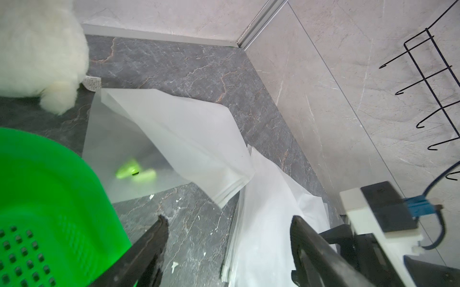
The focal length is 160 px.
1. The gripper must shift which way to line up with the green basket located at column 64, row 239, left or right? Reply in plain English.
To center on the green basket located at column 64, row 239, the arm must translate left.
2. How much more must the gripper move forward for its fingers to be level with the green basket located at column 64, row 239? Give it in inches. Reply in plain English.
The remaining forward travel before the fingers are even with the green basket located at column 64, row 239 is 1.3 in.
